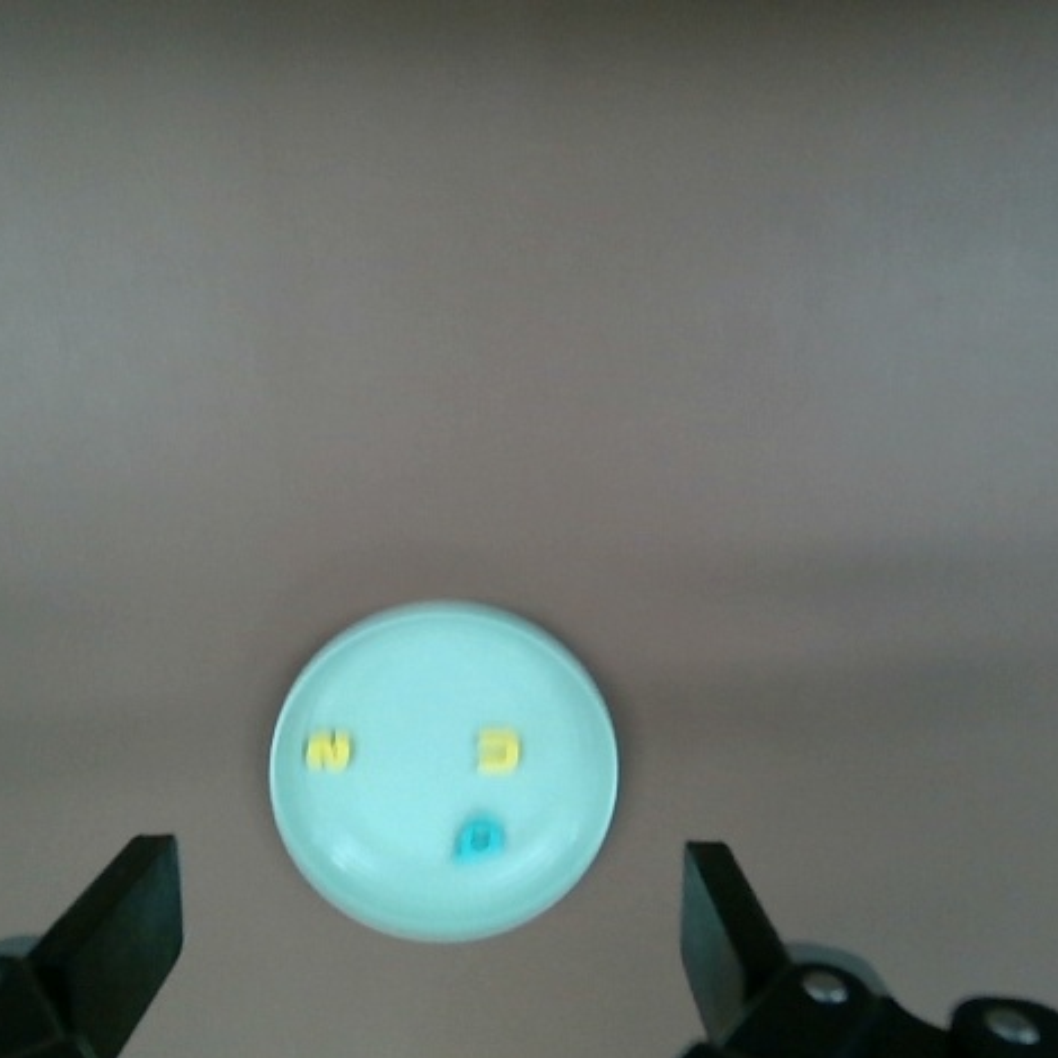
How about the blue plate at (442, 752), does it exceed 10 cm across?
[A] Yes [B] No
A
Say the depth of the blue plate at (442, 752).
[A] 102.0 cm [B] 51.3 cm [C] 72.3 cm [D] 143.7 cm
B
